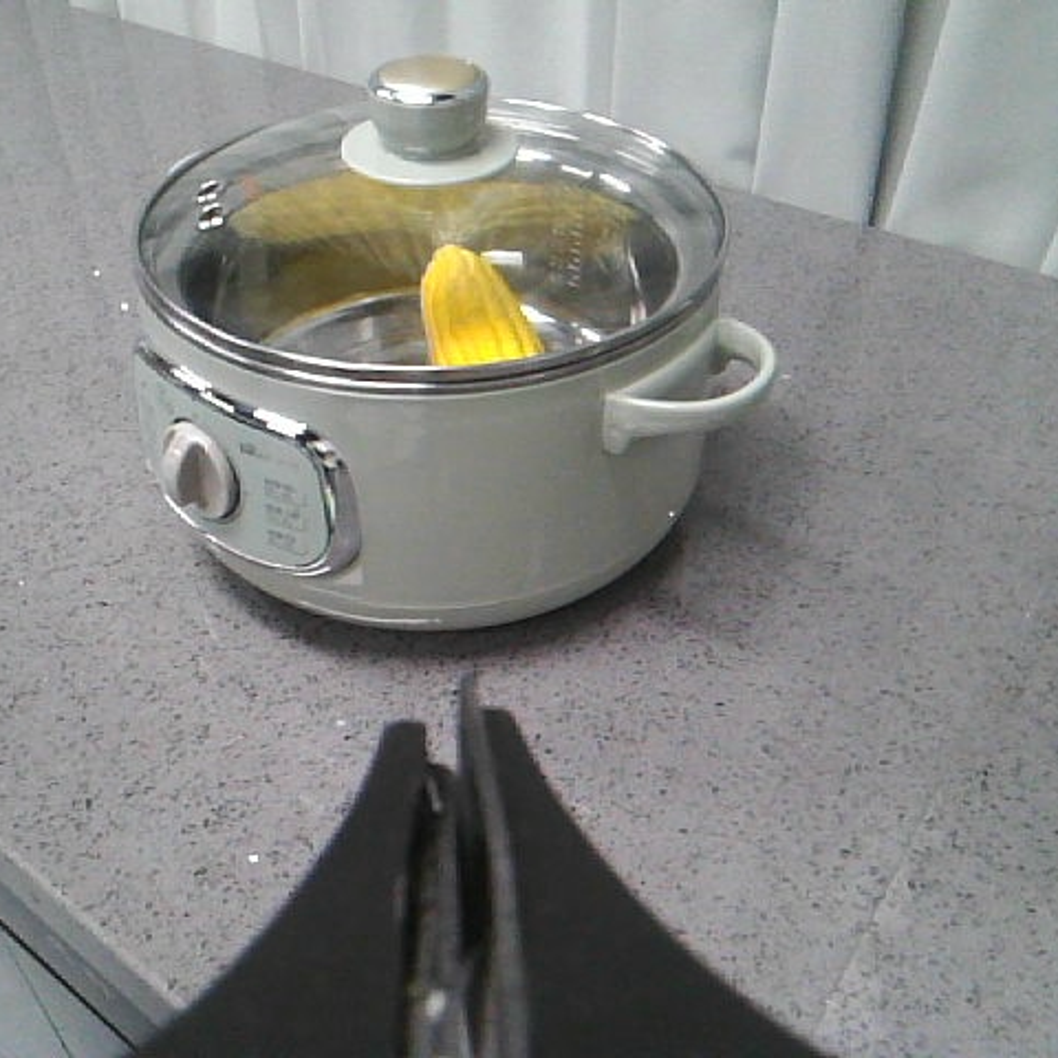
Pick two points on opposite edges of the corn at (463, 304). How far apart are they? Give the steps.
True size ~ 4.4 cm
Opposite edges: (421, 310), (515, 297)
Apparent size = sqrt((515 - 421)**2 + (310 - 297)**2) = 95 px
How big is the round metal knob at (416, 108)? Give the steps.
True size ~ 4.3 cm
Opposite edges: (371, 108), (486, 108)
Apparent size = 486 - 371 = 115 px
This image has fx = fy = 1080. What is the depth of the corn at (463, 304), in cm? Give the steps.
Depth = focal length * true size / apparent size = 1080 * 4.4 / 95 = 50.0 cm
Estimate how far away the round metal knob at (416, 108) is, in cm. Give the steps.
Depth = focal length * true size / apparent size = 1080 * 4.3 / 115 = 40.4 cm
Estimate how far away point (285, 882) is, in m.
0.370
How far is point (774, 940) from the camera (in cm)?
35.2
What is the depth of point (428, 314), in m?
0.497
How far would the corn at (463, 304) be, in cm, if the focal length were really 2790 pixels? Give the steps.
Depth = focal length * true size / apparent size = 2790 * 4.4 / 95 = 129.2 cm
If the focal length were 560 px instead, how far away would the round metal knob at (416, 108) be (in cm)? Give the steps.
Depth = focal length * true size / apparent size = 560 * 4.3 / 115 = 20.9 cm
